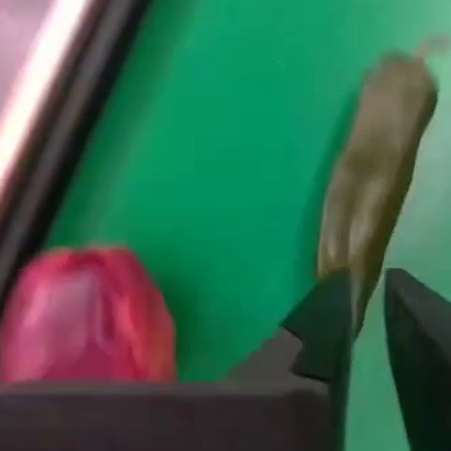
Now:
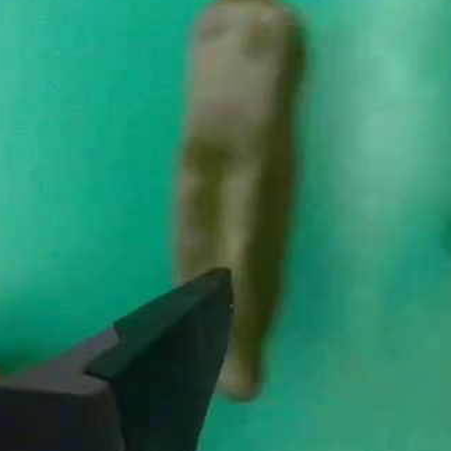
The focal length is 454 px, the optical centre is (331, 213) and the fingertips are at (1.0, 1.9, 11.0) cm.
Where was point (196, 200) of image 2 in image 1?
[345, 192]
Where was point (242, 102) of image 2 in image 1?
[390, 133]
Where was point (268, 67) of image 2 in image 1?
[411, 115]
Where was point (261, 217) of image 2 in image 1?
[382, 217]
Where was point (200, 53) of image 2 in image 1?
[369, 95]
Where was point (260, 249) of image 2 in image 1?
[376, 240]
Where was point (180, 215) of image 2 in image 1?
[332, 197]
